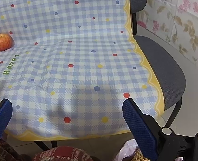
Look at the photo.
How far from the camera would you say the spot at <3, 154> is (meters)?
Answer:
about 0.272 meters
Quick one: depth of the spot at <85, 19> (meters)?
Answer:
about 0.518 meters
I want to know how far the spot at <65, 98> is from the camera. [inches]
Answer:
about 12.6 inches
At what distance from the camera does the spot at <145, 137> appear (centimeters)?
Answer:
about 8.3 centimeters
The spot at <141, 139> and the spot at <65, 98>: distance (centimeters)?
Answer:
about 25.3 centimeters
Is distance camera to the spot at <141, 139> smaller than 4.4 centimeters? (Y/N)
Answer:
N
